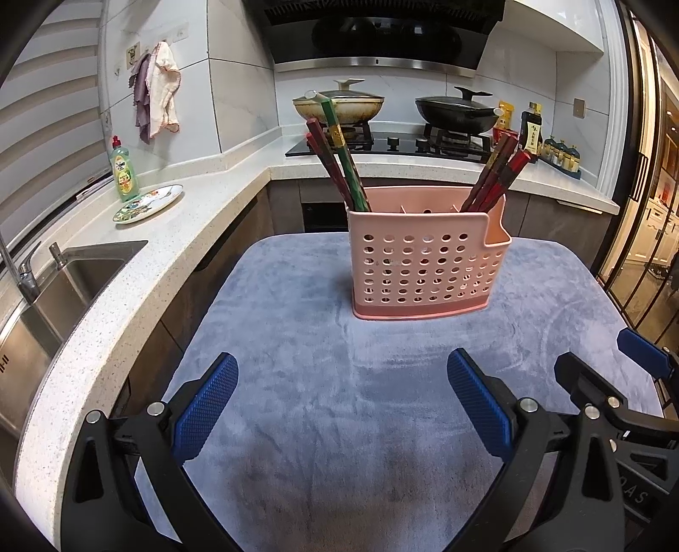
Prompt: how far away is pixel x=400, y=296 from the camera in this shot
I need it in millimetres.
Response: 290mm.

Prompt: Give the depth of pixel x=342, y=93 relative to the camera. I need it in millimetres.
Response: 702mm.

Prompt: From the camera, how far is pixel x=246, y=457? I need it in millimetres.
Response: 185mm.

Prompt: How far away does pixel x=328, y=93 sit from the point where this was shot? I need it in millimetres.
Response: 717mm.

